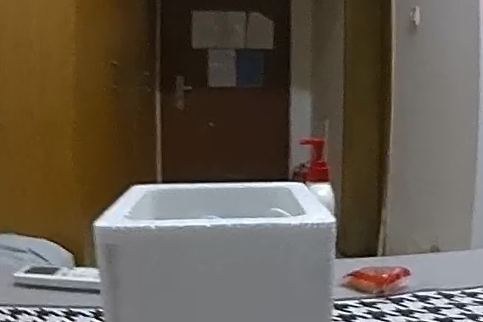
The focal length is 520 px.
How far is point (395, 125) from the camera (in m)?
2.345
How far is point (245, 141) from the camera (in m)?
4.176
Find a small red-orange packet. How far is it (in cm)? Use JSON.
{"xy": [379, 278], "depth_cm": 65.7}
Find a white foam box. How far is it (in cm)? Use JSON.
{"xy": [214, 273], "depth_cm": 36.8}
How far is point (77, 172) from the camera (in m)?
1.609
